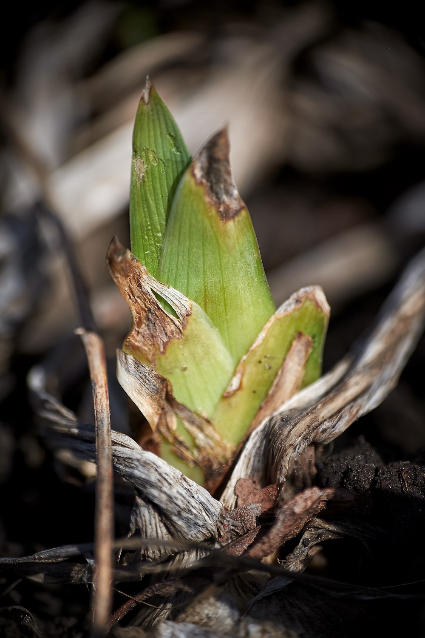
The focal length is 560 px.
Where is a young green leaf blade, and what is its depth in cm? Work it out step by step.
Pixel: (216, 249)
Edges: (197, 155), (237, 362)
Span in pixels = √((237 - 197)² + (362 - 155)²) = 211 px
Physical span ≈ 3.8 cm
Distance = focal length · physical span / span in pixels = 560 · 3.8 / 211 = 10.1 cm
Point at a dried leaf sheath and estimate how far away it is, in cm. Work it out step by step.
Pixel: (174, 364)
Edges: (115, 240), (209, 485)
Span in pixels = √((209 - 115)² + (485 - 240)²) = 262 px
Physical span ≈ 4.9 cm
Distance = focal length · physical span / span in pixels = 560 · 4.9 / 262 = 10.5 cm
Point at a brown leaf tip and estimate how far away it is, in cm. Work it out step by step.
Pixel: (218, 175)
Edges: (210, 138), (228, 219)
Span in pixels = √((228 - 210)² + (219 - 138)²) = 83 px
Physical span ≈ 1.4 cm
Distance = focal length · physical span / span in pixels = 560 · 1.4 / 83 = 9.4 cm
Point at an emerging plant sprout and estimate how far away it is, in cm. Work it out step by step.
Pixel: (203, 306)
Edges: (149, 82), (213, 487)
Span in pixels = √((213 - 149)² + (487 - 82)²) = 410 px
Physical span ≈ 7.6 cm
Distance = focal length · physical span / span in pixels = 560 · 7.6 / 410 = 10.4 cm
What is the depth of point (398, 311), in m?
0.14
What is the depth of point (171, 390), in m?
0.10
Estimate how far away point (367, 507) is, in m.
0.10
